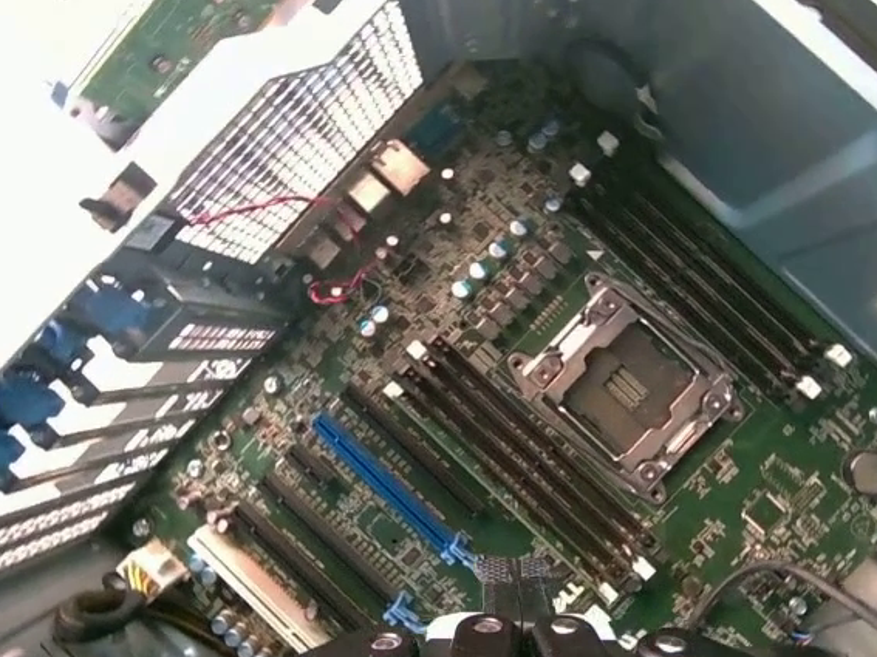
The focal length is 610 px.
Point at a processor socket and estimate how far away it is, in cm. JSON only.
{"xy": [634, 384], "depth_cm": 30.4}
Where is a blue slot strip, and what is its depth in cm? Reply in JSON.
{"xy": [449, 544], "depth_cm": 29.7}
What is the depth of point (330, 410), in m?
0.312
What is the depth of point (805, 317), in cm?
30.2
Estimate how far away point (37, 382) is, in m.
0.198
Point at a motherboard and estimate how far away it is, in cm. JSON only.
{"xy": [545, 371], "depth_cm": 30.2}
